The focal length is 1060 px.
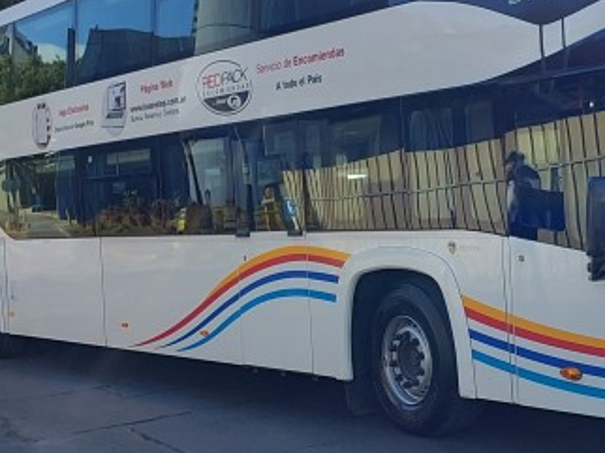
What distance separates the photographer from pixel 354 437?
26.9 feet

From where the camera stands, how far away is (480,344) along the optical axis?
280 inches

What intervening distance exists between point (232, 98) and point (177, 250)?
1.74 meters

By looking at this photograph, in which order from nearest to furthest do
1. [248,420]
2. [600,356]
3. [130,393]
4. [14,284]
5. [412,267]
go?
[600,356] < [412,267] < [248,420] < [130,393] < [14,284]

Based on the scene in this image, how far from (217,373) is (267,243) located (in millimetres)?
3176

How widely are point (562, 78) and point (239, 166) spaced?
3588mm

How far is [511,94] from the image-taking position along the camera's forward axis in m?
6.79

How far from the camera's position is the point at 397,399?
7.92 meters

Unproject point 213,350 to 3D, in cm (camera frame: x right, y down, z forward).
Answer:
(-79, 111, 977)

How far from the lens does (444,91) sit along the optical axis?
723cm

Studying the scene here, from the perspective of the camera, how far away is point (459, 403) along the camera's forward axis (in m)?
7.51

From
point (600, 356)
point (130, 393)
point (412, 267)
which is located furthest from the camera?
point (130, 393)

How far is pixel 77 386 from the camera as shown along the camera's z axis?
1164cm

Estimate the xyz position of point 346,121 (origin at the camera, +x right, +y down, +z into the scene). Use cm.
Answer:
(34, -81, 810)

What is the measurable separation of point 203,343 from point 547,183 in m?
4.32

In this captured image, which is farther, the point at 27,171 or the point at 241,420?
the point at 27,171

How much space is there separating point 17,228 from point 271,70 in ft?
18.2

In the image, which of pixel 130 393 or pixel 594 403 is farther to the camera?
pixel 130 393

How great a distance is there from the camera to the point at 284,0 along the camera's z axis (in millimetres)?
8662

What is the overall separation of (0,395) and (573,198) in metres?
7.09

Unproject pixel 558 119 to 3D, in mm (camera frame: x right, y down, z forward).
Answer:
(1600, -665, 6478)

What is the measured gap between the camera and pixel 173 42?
1003 cm

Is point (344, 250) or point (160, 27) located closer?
point (344, 250)
